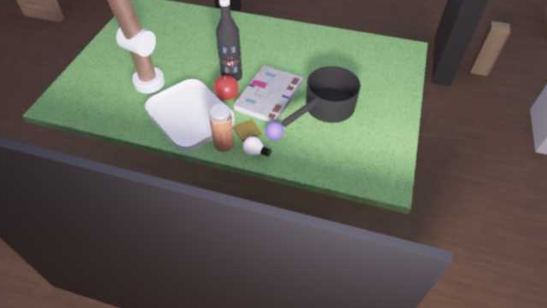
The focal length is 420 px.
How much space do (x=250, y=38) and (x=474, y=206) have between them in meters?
1.306

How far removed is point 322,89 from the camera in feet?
4.713

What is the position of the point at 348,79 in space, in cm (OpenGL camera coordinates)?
(24.8, 24.6, -138.2)

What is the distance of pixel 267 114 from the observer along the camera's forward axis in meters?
1.332

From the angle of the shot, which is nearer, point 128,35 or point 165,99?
point 128,35

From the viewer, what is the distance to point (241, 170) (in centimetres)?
123.4

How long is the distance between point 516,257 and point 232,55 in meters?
1.493

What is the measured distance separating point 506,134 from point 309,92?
4.931 ft

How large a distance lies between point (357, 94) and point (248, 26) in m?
0.614

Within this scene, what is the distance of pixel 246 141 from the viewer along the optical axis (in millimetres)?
1229

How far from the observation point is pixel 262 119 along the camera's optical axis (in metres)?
1.350

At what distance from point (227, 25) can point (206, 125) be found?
1.052 feet

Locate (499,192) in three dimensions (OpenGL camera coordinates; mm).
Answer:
(1096, -186, -2038)

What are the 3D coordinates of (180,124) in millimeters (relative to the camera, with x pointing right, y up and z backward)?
(-299, 93, -1332)

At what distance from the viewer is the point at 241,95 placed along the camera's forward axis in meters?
1.389

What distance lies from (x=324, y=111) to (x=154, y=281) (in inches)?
29.04

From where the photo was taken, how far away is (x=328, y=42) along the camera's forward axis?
5.277ft

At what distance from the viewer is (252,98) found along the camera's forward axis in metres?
1.378

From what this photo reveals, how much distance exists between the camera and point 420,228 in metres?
1.914
